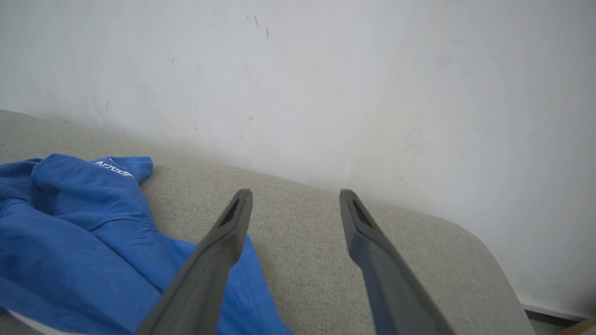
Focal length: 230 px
**For this image, determine the depth of point (502, 127). Roughly is fine.**
The distance from the camera to point (502, 127) is 361 mm.

**What distance separates point (464, 123) from the camera? Roughly is fine.**
Point (464, 123) sits 371 mm from the camera.

**In this image, which is closer: point (283, 121) or point (477, 257)?**
In the depth comparison of point (283, 121) and point (477, 257), the closer one is point (477, 257).

**ok so point (209, 298) and point (477, 135), which one is further away from the camera in this shot**
Out of point (209, 298) and point (477, 135), the one further from the camera is point (477, 135).

**What is the depth value of point (242, 180)? Roughly is fine.**
From the viewpoint of this photo, point (242, 180) is 374 mm away.

**Estimate the real-world distance between point (477, 135) and point (477, 257). Roughly is fine.**
Measured in 3D, the distance from point (477, 135) to point (477, 257) is 197 mm.

